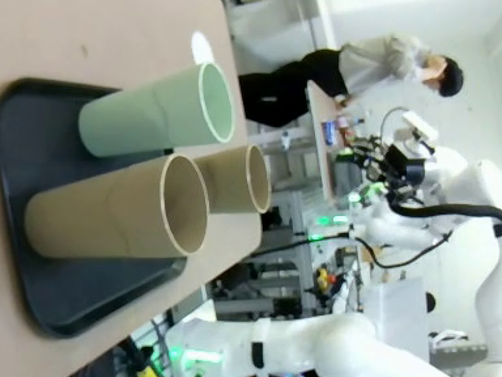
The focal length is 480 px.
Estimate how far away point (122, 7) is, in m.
0.62
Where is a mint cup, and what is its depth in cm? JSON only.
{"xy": [184, 109], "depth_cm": 44.4}
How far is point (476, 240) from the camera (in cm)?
427.4
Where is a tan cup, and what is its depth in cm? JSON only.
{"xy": [139, 211], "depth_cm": 36.0}
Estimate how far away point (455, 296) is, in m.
4.47
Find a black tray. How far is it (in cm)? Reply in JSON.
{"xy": [39, 152], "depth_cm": 46.0}
